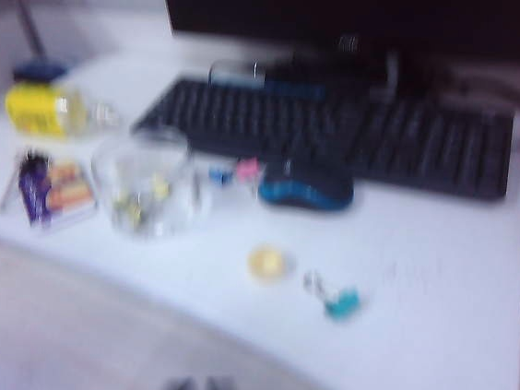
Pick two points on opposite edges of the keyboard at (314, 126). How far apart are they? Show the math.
Actual size ≈ 42.8 cm
Edges: (160, 100), (508, 159)
Size in pixels = sqrt((508 - 160)^2 + (159 - 100)^2) = 353 px
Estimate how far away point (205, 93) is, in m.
0.583
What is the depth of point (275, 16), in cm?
53.1
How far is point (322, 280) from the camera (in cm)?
35.8
